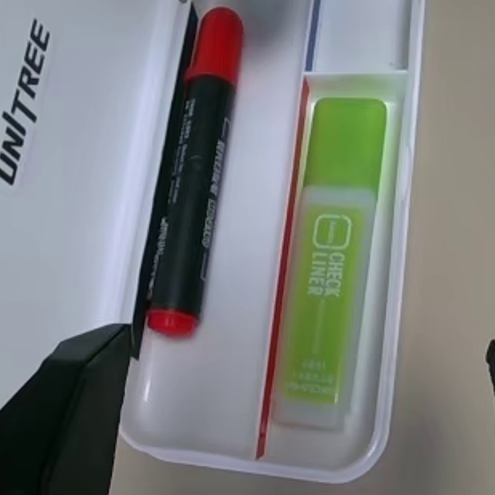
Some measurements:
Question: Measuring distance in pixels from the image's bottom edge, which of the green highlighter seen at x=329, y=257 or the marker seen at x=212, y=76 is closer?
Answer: The green highlighter.

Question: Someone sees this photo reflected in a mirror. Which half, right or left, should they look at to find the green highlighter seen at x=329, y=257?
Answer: Left.

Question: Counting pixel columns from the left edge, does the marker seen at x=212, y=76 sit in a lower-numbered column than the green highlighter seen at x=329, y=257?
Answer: Yes.

